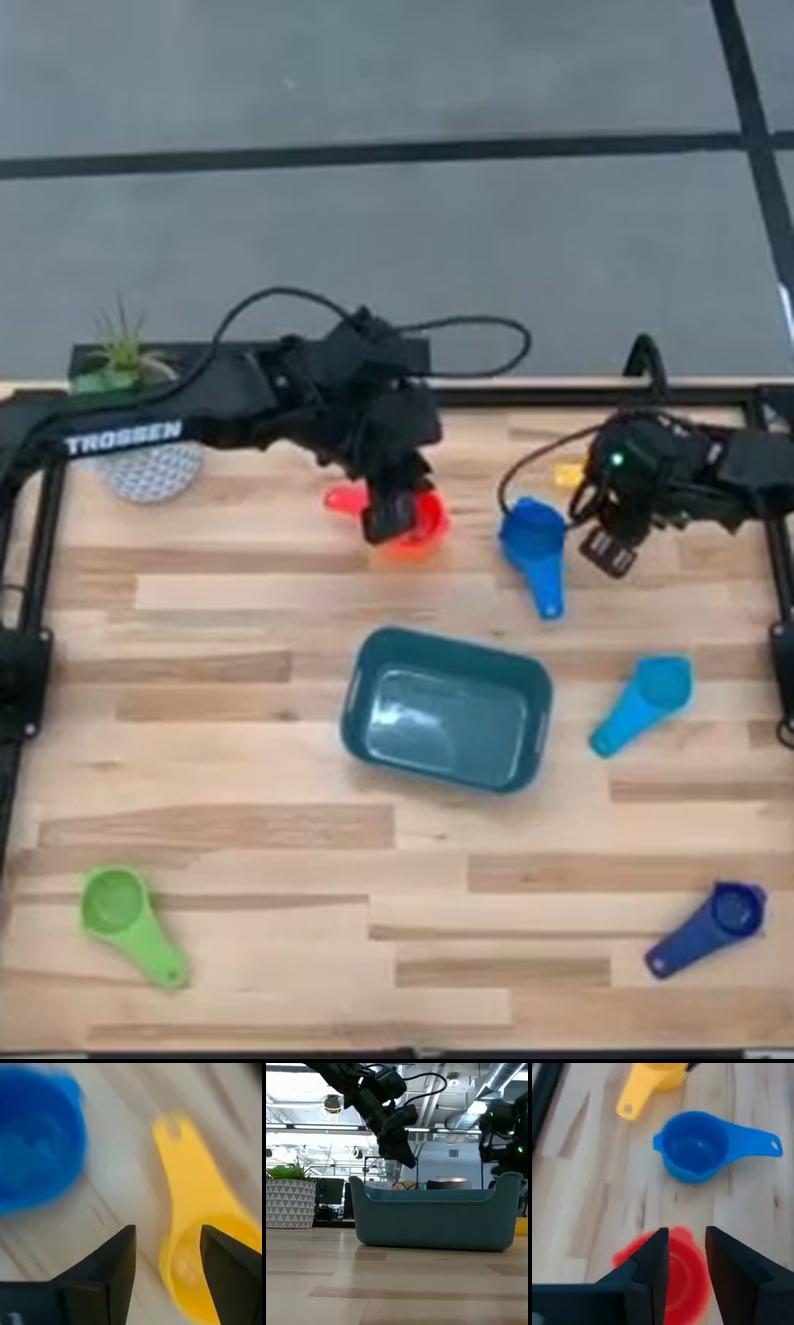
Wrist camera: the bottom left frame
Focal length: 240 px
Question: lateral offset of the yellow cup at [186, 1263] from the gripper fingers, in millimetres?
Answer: About 18 millimetres to the right, I think.

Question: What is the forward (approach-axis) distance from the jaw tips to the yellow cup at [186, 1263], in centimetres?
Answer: Something like 4.1 centimetres.

